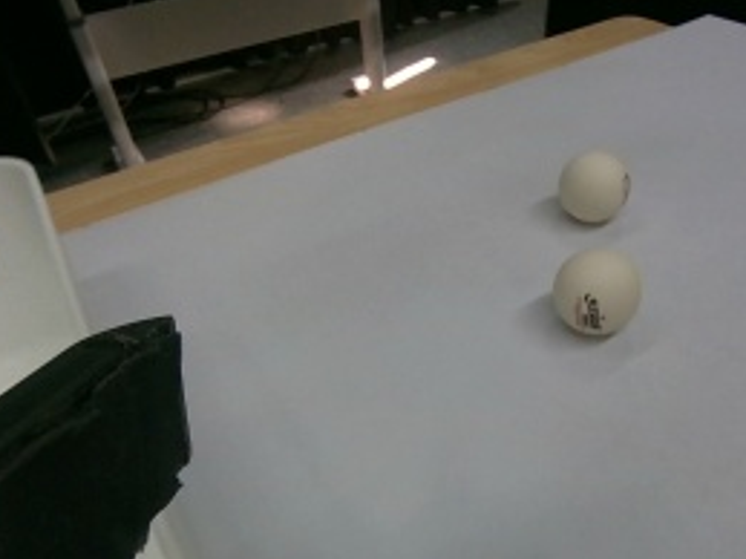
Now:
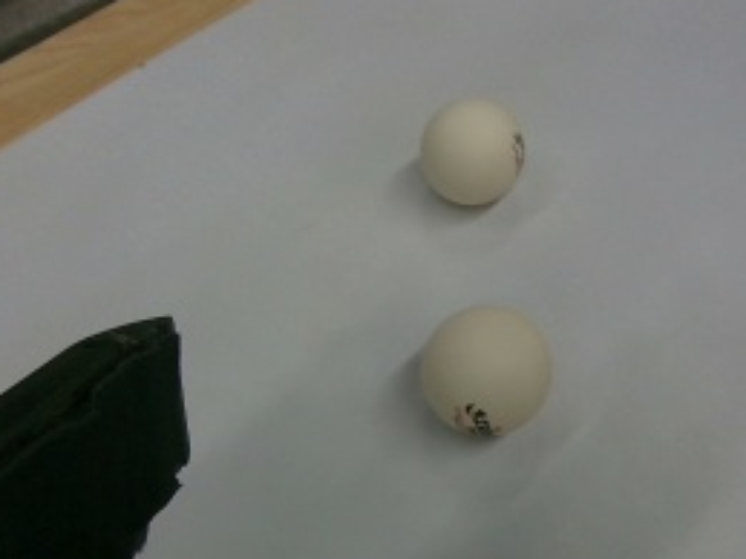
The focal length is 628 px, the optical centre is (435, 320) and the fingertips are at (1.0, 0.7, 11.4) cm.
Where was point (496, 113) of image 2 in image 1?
[614, 159]
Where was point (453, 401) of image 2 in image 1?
[575, 295]
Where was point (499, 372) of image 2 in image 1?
[605, 282]
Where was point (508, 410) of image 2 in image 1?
[611, 306]
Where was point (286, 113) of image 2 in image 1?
[461, 164]
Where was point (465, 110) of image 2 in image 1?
[594, 154]
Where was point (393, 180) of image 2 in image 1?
[535, 205]
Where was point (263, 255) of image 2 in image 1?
[437, 236]
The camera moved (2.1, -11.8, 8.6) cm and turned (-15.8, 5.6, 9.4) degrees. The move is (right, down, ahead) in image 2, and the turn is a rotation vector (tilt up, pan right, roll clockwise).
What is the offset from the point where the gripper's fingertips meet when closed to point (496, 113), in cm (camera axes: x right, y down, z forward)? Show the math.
Match in image 1: (614, 159)
Lens distortion: small
Without the rotation = (614, 159) rotated by (15.8, -5.6, -9.4) degrees = (521, -65)
Disparity in y = -65 - 113 = -178 px
Pixels from centre = -65 - 320 = -385 px
Depth = (focal length × move down - pixels from centre × move ahead) / disparity = (628 × (-11.8) - (-385) × 8.6) / (-178) = (-7410.4 - (-3311)) / (-178) = -4099.4 / (-178) = 23.0 cm
Right of the camera = (x - centre x) × depth / focal length = (496 - 435) × 23.0 / 628 = 2.2 cm
Down from the camera = (y - centre y) × depth / focal length = (113 - 320) × 23.0 / 628 = -7.6 cm
From the fingertips = (right, down, depth) - fingertips = (2.2, -7.6, 23.0) - (1.0, 0.7, 11.4) = (1.2, -8.3, 11.6) cm
Would closing now pinch that exact spot? no
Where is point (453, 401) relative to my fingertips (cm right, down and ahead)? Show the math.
Match in image 1: (575, 295)
Lens distortion: small
Without the rotation = (575, 295) rotated by (15.8, -5.6, -9.4) degrees = (497, 99)
Disparity in y = 99 - 401 = -302 px
Pixels from centre = 99 - 320 = -221 px
Depth = (focal length × move down - pixels from centre × move ahead) / disparity = (628 × (-11.8) - (-221) × 8.6) / (-302) = (-7410.4 - (-1900.6)) / (-302) = -5509.8 / (-302) = 18.2 cm
Right of the camera = (x - centre x) × depth / focal length = (453 - 435) × 18.2 / 628 = 0.5 cm
Down from the camera = (y - centre y) × depth / focal length = (401 - 320) × 18.2 / 628 = 2.3 cm
From the fingertips = (right, down, depth) - fingertips = (0.5, 2.3, 18.2) - (1.0, 0.7, 11.4) = (-0.5, 1.6, 6.8) cm
Would closing now pinch that exact spot? no
